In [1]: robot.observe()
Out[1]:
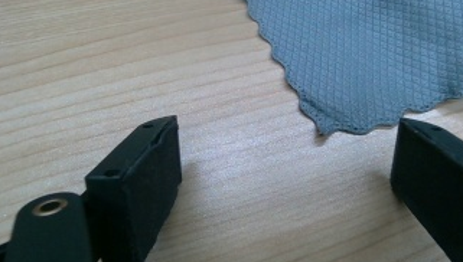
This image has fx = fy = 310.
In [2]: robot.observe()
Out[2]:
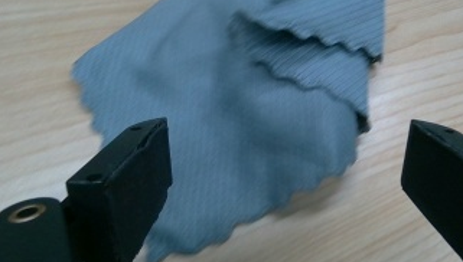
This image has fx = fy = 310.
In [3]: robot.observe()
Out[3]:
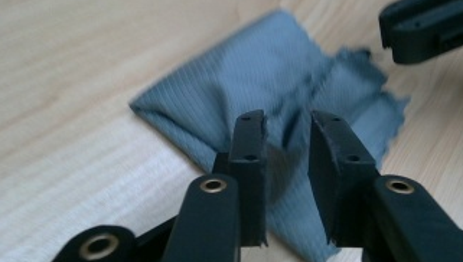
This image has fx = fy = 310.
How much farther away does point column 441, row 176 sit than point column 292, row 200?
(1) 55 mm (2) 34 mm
(2) 34 mm
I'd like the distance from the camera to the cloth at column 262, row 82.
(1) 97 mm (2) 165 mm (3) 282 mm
(2) 165 mm
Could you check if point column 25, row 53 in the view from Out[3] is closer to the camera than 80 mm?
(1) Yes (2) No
(2) No
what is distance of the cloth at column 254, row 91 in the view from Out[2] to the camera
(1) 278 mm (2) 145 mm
(2) 145 mm
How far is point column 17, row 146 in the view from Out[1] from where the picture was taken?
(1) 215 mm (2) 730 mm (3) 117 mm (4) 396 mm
(3) 117 mm
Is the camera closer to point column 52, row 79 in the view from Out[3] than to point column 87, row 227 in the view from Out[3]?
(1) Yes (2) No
(2) No
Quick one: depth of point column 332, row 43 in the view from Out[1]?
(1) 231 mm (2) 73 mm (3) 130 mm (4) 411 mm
(3) 130 mm
